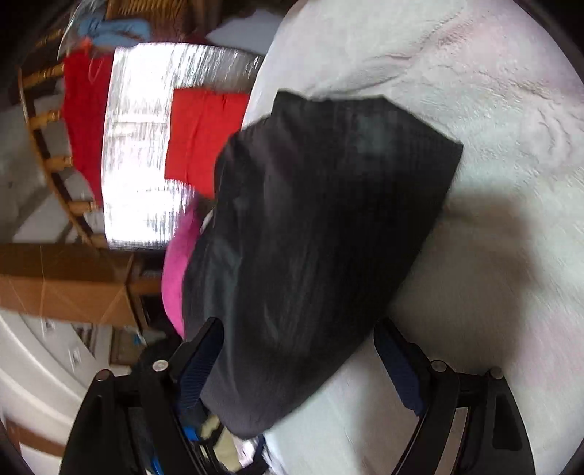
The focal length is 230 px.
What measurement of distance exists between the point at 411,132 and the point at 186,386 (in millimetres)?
156

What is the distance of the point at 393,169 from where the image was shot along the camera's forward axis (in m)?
0.100

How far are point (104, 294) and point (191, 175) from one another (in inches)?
31.70

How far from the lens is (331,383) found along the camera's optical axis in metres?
0.160

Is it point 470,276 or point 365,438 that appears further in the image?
point 365,438

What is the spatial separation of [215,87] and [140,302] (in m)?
1.094

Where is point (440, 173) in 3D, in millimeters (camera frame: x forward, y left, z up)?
(85, -69, 40)

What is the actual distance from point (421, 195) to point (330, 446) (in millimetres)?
222

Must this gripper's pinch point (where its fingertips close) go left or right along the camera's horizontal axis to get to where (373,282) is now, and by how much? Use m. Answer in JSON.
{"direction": "right", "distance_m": 0.040}

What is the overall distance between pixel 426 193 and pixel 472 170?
2.7cm

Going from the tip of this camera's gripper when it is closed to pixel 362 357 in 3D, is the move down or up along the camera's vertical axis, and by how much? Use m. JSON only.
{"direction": "down", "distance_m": 0.030}

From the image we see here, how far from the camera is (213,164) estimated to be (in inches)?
27.54

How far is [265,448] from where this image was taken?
31.2cm

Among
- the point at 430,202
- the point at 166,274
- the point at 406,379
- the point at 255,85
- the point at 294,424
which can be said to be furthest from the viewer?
the point at 166,274

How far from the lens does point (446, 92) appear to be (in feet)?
0.238

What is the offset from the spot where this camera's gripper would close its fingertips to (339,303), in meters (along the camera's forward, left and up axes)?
(-0.010, -0.023, 0.012)

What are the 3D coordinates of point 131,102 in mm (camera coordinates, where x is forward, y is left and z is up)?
(574, 675, 639)

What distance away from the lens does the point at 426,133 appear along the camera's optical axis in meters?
0.087

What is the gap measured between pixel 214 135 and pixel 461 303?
2.634 feet

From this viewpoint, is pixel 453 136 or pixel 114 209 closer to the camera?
pixel 453 136

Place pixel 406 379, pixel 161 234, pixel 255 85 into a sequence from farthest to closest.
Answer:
pixel 161 234
pixel 255 85
pixel 406 379

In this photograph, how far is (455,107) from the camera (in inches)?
2.79

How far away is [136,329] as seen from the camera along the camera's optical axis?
3.562 ft

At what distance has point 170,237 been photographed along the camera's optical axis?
106.3 centimetres

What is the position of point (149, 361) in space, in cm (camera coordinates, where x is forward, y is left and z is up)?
(76.4, 64.7, -45.9)

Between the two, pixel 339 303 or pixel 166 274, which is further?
pixel 166 274

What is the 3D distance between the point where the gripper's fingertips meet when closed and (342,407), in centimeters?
9.5
